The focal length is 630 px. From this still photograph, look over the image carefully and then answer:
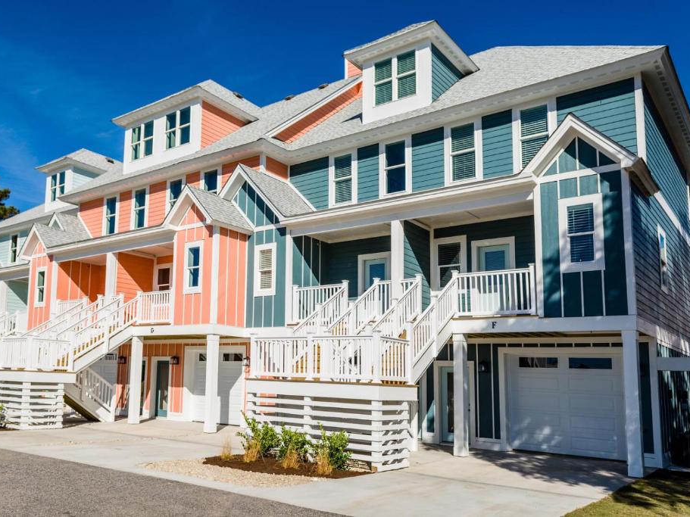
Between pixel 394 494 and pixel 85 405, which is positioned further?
pixel 85 405

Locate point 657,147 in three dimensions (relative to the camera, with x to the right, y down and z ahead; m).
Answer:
(8.16, -2.90, 16.26)

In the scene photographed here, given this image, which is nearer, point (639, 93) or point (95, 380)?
point (639, 93)

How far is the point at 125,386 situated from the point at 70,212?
943 cm

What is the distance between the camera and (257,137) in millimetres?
21591

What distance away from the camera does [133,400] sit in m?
20.5

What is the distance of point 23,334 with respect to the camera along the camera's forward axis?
65.7 ft

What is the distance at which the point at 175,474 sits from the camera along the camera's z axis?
1123 cm

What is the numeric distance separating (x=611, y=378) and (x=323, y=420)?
23.7 feet

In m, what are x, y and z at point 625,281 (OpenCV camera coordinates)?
(5.80, 0.48, 12.87)

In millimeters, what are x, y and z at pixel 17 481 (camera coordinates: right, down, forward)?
(-5316, 3619, 10278)

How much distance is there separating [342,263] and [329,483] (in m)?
9.77

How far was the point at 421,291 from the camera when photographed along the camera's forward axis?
1652 centimetres

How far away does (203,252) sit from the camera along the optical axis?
1920 centimetres

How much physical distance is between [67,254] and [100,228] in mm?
2208

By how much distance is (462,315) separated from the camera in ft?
49.2

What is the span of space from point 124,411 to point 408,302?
48.7 ft

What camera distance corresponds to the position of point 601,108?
50.2 ft

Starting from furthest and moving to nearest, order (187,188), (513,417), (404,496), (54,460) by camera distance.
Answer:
(187,188) → (513,417) → (54,460) → (404,496)

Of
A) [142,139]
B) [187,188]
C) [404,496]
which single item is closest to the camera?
[404,496]

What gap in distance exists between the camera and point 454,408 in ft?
50.5

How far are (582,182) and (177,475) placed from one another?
10.2m
